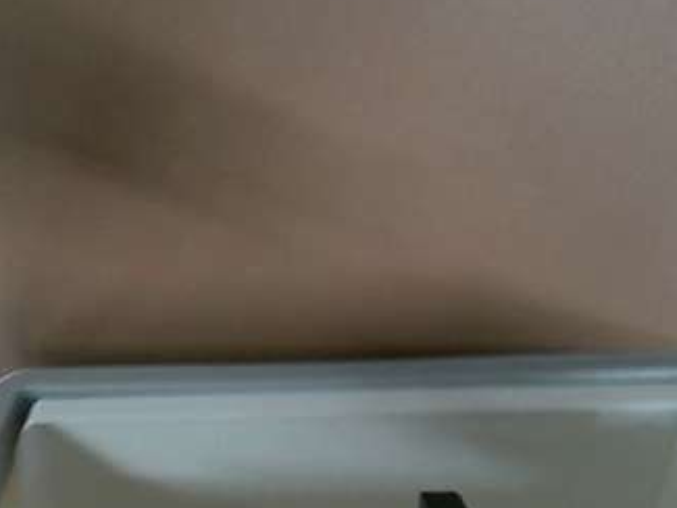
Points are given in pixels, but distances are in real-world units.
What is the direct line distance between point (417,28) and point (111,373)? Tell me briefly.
Roughly 17.4 centimetres.
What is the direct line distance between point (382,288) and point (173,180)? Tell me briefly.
Roughly 8.7 centimetres.
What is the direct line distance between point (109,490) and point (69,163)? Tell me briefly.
Roughly 13.5 centimetres.
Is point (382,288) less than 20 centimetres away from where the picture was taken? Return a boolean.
False
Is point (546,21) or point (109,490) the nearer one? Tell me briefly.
Closer: point (546,21)
